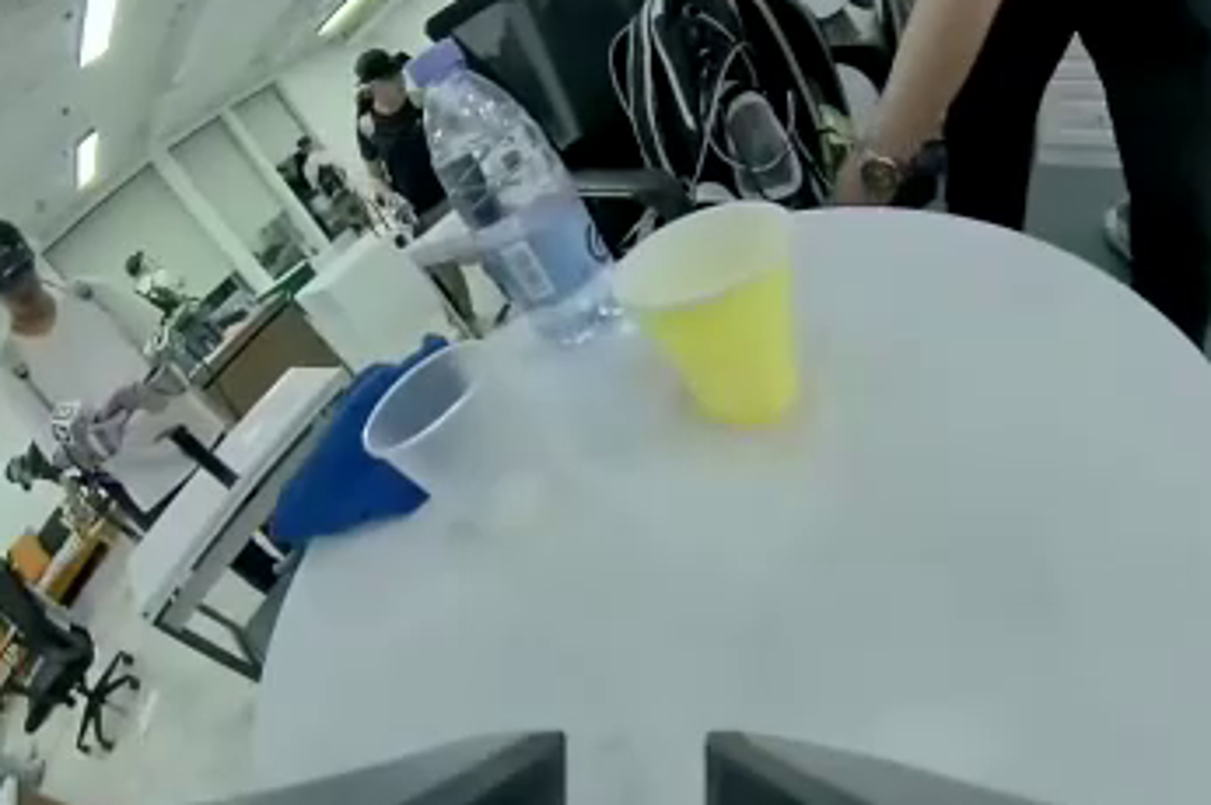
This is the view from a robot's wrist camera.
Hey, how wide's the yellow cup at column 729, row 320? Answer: 6.0 cm
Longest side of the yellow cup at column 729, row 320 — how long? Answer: 8.9 cm
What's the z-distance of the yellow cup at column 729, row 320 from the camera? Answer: 18.3 cm
